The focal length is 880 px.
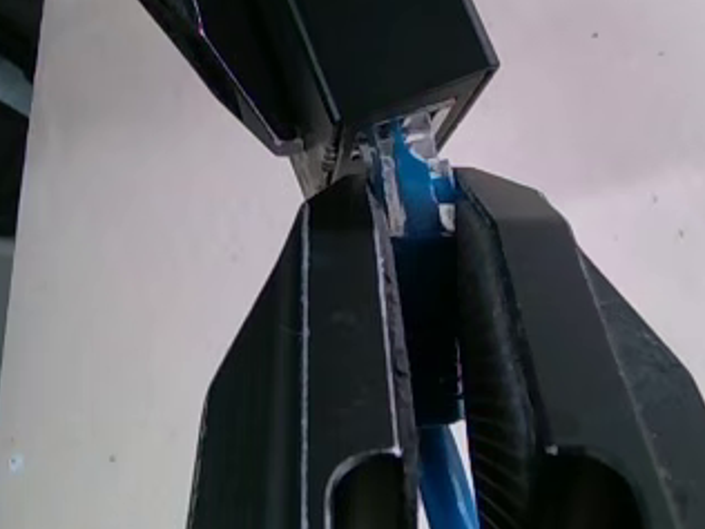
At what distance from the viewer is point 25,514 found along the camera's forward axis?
0.718 feet

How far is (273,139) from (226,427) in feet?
0.162

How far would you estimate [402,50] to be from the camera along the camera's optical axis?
94mm

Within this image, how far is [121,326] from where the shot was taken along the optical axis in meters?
0.228

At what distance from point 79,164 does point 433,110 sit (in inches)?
7.06

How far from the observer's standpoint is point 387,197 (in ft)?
0.302

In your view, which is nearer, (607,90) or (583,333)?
(583,333)

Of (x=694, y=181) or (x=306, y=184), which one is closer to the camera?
(x=306, y=184)

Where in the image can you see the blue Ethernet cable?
(422, 208)

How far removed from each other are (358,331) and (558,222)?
0.077ft

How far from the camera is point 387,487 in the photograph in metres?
0.063

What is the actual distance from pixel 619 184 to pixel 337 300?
158 mm

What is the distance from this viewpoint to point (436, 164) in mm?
97

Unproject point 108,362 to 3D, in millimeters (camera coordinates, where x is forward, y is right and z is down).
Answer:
(225, -62, 24)

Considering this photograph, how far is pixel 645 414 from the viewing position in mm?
65

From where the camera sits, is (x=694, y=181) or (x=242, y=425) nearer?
(x=242, y=425)

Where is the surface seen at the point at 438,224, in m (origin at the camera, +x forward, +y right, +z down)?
(0.088, 0.009, -0.004)

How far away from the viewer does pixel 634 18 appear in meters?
0.227
